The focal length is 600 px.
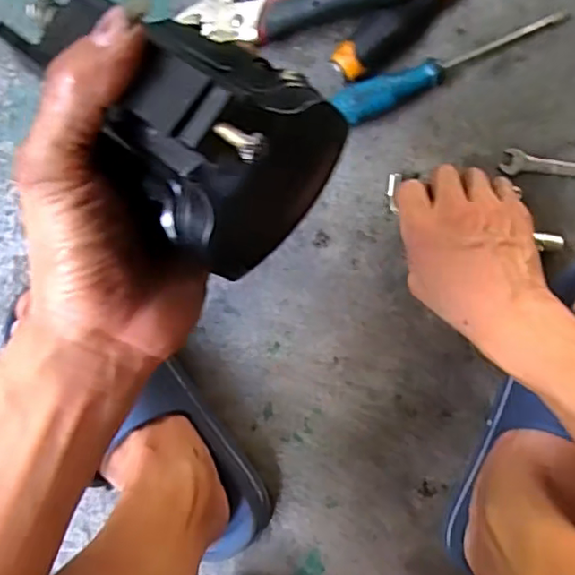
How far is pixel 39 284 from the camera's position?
229 millimetres

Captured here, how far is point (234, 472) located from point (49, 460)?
0.917ft

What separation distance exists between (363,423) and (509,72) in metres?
0.306

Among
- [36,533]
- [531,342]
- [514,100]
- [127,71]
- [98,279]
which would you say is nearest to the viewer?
[127,71]

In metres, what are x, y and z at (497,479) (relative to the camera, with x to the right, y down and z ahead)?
(0.148, 0.136, 0.416)

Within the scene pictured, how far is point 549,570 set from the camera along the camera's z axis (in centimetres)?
32.3

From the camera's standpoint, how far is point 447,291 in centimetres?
40.6

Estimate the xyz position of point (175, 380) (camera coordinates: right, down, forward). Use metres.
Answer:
(-0.093, 0.078, 0.501)

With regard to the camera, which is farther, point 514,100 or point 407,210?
point 514,100

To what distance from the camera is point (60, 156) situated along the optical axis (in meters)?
0.211

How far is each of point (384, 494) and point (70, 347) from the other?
14.29 inches

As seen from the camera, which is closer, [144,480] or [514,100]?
[144,480]

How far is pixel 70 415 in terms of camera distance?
24.4 cm

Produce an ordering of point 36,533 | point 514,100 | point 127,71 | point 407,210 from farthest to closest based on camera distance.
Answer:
point 514,100
point 407,210
point 36,533
point 127,71

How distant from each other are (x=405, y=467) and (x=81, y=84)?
415 mm

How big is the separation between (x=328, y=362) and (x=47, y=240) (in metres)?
0.322

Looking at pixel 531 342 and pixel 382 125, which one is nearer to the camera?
pixel 531 342

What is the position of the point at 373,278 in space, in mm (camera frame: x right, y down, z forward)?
(71, -7, 498)

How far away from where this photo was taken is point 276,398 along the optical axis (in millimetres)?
518

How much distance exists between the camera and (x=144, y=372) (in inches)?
10.20

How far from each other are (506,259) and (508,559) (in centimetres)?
19.2

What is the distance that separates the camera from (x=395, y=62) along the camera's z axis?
471mm

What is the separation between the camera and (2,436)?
0.239m
